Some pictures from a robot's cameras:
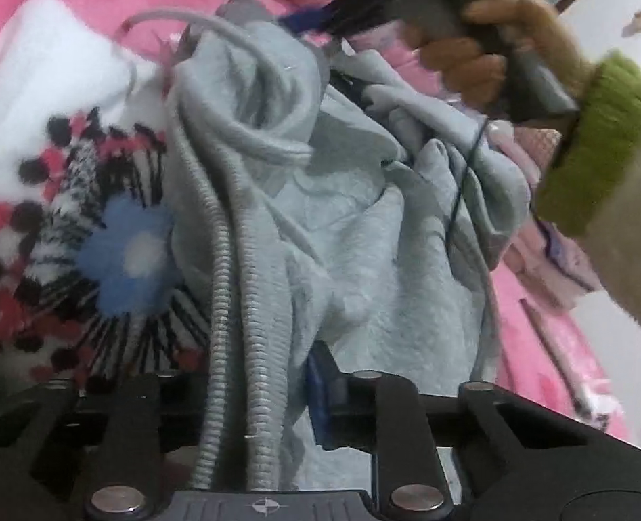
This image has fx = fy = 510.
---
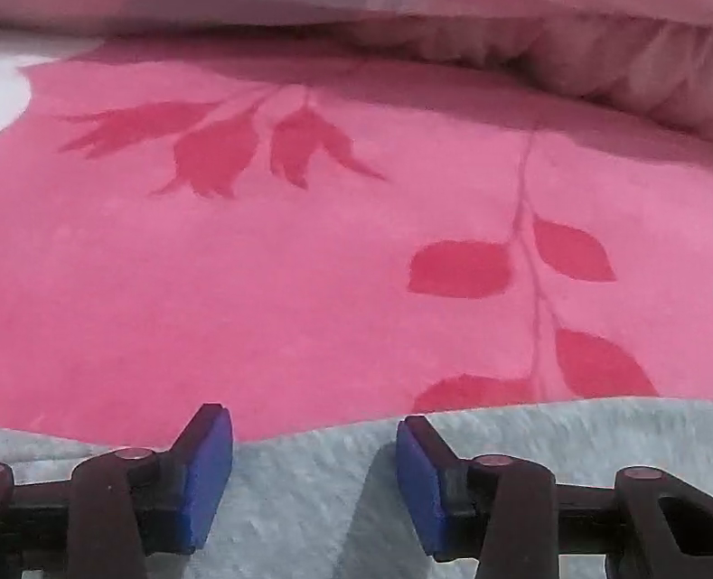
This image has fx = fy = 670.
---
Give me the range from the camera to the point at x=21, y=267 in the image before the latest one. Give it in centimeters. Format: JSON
{"estimate_cm": 14.1}

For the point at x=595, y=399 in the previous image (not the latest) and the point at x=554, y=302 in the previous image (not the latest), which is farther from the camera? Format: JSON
{"estimate": "point at x=554, y=302 in the previous image (not the latest)"}

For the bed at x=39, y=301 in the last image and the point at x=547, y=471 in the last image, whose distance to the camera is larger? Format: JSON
{"estimate": "bed at x=39, y=301 in the last image"}

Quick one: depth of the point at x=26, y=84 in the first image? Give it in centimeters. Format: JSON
{"estimate_cm": 14.7}

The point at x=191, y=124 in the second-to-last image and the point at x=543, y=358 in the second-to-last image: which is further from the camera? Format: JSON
{"estimate": "point at x=543, y=358 in the second-to-last image"}

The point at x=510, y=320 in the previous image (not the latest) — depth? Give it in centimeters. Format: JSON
{"estimate_cm": 48.4}

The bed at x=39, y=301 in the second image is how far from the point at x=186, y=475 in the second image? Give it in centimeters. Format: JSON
{"estimate_cm": 11.6}

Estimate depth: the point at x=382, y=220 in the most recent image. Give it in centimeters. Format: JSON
{"estimate_cm": 28.1}

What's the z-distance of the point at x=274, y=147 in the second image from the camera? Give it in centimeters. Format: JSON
{"estimate_cm": 30.5}

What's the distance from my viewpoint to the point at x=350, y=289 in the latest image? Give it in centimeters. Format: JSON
{"estimate_cm": 23.8}

